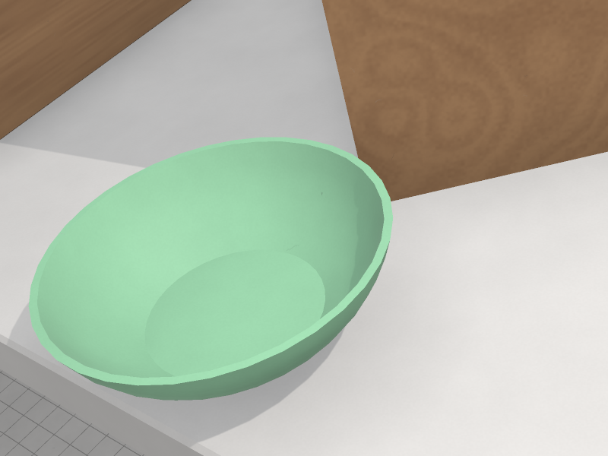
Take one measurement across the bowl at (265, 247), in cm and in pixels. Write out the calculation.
True size ≈ 12.4 cm
Opposite edges: (44, 346), (387, 194)
Size in the image = sqrt((387 - 44)^2 + (346 - 194)^2) = 375 px
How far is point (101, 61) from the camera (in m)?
0.532
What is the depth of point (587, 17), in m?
0.324
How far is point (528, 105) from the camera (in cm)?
34.5
